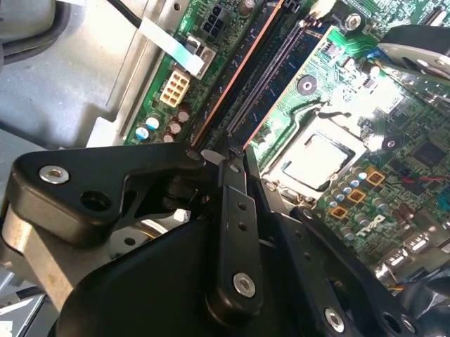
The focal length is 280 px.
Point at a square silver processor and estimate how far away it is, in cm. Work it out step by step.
Pixel: (314, 158)
Edges: (287, 187), (344, 128)
Size in the image = sqrt((344 - 287)^2 + (187 - 128)^2) = 82 px
Physical size ≈ 5.6 cm
Depth = focal length * physical size / size in the image = 280 * 5.6 / 82 = 19.1 cm
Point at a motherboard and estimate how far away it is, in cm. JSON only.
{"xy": [299, 82], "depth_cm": 16.5}
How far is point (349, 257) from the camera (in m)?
0.100
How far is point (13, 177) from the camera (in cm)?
6.4
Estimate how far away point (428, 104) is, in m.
0.175
